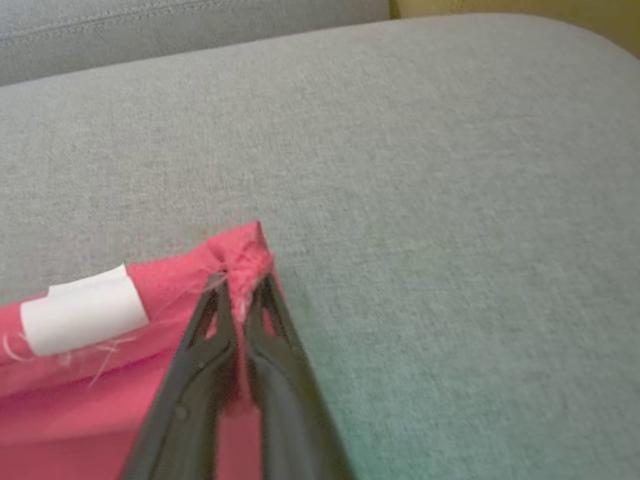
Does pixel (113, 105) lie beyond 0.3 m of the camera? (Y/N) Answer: N.
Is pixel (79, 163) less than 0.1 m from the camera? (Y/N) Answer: N.
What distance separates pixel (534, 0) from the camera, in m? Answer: 0.386
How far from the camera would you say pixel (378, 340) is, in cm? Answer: 16.4
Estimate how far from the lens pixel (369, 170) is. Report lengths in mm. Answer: 209
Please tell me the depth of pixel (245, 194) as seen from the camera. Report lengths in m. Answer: 0.196
